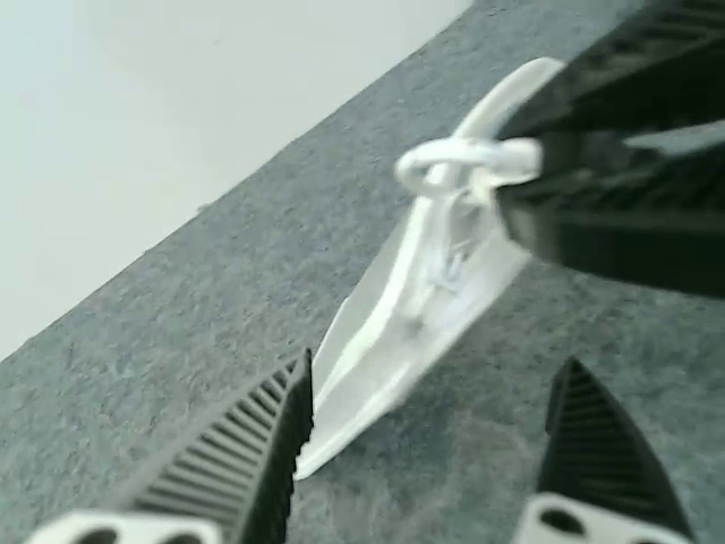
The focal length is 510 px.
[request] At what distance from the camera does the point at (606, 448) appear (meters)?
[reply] 0.088 meters.
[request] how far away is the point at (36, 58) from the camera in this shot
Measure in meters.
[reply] 0.387 meters.
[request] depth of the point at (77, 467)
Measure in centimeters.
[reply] 34.3 centimeters.
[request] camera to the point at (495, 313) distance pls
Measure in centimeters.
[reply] 31.9 centimeters.
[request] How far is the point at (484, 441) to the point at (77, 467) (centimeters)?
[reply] 26.8 centimeters.
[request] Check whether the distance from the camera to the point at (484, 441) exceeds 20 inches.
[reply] No.
